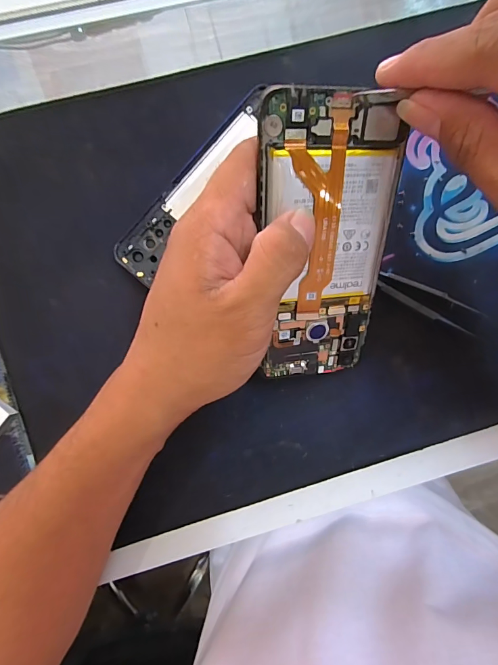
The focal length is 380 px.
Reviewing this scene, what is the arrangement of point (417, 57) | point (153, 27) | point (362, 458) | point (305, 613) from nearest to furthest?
1. point (417, 57)
2. point (305, 613)
3. point (362, 458)
4. point (153, 27)

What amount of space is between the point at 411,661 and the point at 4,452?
0.870ft

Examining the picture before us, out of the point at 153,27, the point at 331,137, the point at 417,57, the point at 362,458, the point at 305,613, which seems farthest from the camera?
the point at 153,27

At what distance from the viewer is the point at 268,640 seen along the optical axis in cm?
20.1

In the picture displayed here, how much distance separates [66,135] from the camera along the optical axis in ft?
0.903

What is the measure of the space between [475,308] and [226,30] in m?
0.419

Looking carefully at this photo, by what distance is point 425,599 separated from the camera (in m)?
0.198

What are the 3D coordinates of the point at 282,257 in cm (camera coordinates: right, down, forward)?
(1.5, -3.0, 16.2)

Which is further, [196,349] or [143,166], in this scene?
[143,166]

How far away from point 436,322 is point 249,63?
0.732ft

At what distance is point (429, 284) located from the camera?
0.272m

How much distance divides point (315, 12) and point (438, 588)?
57.4 centimetres

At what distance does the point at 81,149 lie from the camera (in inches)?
10.89

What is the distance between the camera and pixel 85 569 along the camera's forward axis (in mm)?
219

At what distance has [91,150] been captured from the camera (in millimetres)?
278

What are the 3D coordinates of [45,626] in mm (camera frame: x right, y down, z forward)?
(-111, 162, 208)

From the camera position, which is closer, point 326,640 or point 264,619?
point 326,640

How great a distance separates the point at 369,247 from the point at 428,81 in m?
0.076

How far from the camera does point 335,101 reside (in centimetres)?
16.8

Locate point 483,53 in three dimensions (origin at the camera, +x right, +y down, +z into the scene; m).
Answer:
(0.077, -0.091, 0.127)

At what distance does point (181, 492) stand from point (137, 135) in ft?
0.810

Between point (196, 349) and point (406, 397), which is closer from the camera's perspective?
point (196, 349)

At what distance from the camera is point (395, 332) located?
27.0 centimetres
